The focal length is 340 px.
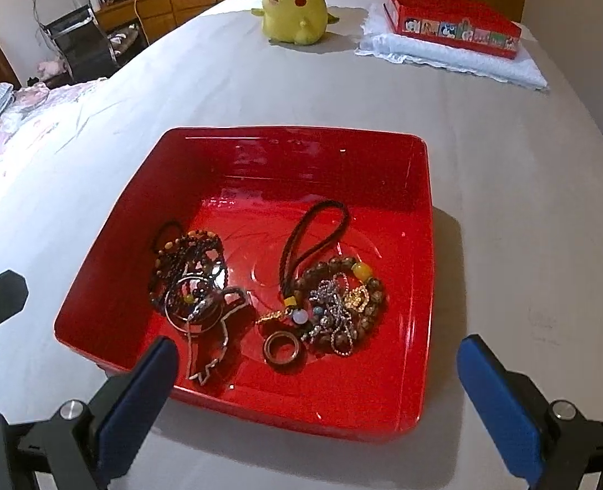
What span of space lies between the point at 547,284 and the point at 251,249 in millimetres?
271

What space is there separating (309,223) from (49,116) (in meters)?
1.788

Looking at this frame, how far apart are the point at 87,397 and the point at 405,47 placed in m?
0.636

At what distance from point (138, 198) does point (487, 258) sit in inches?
12.47

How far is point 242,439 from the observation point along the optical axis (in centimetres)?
20.5

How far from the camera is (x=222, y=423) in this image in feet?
0.698

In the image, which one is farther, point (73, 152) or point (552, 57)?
point (552, 57)

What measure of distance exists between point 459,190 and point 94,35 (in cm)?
243.8

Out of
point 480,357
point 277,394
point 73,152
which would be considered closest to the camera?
point 480,357

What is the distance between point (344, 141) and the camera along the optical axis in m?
0.286

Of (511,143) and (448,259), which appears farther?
(511,143)

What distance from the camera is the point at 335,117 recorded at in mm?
406

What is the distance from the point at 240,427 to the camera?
0.211 m

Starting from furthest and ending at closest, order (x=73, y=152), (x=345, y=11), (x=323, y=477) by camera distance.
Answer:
1. (x=345, y=11)
2. (x=73, y=152)
3. (x=323, y=477)

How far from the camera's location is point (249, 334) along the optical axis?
25.2 cm

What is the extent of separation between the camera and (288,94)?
1.475ft

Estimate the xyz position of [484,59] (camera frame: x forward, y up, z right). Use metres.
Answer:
(0.459, 0.322, 0.310)

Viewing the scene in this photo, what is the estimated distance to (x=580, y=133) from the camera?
0.375 meters

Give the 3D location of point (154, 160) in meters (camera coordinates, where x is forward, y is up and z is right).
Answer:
(0.298, 0.081, -0.141)

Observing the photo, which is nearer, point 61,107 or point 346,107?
point 346,107

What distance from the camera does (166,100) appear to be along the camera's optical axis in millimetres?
485

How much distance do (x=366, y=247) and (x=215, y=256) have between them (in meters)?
0.134

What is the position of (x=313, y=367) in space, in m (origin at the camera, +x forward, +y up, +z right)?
(0.233, -0.088, 0.008)
